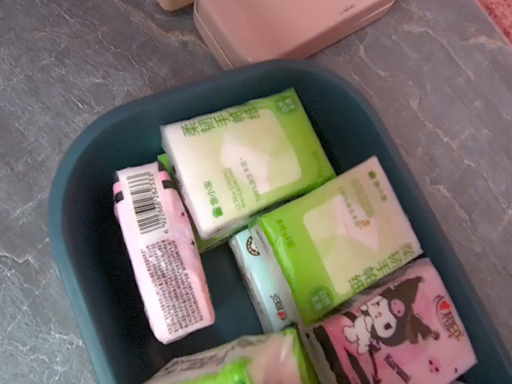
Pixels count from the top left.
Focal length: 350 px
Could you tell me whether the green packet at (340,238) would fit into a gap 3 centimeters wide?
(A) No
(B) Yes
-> A
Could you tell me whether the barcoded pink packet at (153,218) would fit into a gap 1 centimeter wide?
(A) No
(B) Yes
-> A
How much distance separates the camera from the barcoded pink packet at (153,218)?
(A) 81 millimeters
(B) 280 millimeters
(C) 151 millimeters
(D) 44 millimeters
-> C
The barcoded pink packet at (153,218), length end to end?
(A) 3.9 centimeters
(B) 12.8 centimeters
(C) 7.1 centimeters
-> C
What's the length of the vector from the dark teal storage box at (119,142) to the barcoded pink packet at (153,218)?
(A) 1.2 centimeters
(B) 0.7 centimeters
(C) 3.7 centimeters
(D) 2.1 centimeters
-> C
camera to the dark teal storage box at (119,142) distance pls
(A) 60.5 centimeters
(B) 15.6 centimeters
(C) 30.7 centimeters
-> B
